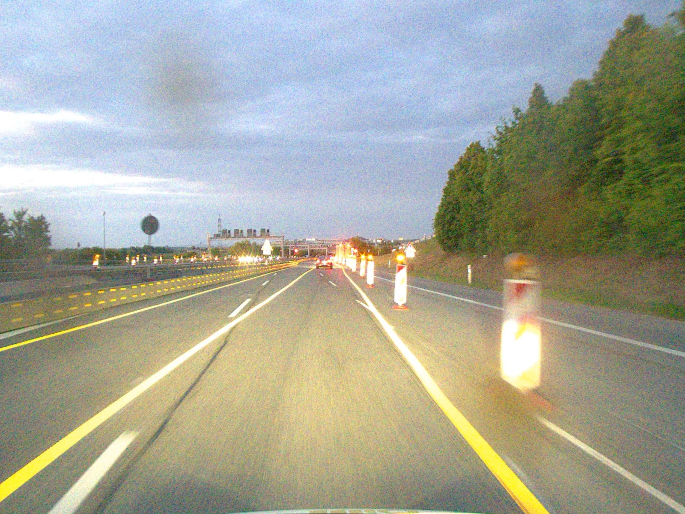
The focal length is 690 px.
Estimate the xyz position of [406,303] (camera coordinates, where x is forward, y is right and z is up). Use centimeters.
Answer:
(2203, 202, -142)

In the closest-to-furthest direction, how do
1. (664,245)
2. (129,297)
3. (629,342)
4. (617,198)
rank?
1. (629,342)
2. (129,297)
3. (664,245)
4. (617,198)

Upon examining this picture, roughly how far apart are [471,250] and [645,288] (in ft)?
100.0

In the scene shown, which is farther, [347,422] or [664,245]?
[664,245]

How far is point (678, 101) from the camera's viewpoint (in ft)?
84.2

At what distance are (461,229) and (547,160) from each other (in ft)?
51.8

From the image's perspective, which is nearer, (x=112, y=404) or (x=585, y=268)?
(x=112, y=404)

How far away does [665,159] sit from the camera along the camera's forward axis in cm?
2671

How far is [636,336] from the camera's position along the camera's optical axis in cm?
1365

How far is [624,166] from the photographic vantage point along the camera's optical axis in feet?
117

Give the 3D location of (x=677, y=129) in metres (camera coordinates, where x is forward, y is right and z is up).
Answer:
(30.03, 14.41, 5.23)

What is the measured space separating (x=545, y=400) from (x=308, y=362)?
3723mm

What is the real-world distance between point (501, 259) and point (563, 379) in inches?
1585

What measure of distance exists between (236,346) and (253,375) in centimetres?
266

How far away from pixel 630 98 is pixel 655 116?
2821 mm

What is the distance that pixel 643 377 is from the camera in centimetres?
904

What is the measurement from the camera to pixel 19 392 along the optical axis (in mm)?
7512

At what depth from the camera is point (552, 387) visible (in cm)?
808

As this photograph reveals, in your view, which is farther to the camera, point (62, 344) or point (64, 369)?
point (62, 344)

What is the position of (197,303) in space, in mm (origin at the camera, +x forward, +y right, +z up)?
(21174, -4455, -1377)

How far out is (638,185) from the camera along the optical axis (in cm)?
3235

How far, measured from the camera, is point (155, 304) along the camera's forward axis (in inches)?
797

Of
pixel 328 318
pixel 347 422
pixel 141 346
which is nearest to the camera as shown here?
pixel 347 422
